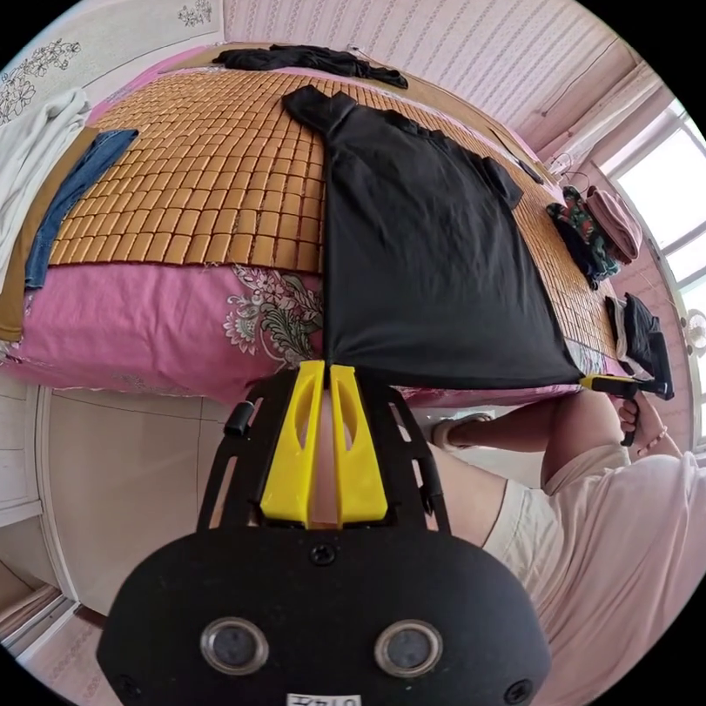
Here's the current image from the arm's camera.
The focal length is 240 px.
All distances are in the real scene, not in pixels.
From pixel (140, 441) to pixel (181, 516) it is 29cm.
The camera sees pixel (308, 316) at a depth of 28cm.
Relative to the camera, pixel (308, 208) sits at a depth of 31cm.
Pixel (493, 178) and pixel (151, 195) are 82cm apart.
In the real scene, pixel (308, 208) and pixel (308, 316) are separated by 17cm, point to point.
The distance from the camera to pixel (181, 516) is 58cm.
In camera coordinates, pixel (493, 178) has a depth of 55cm.
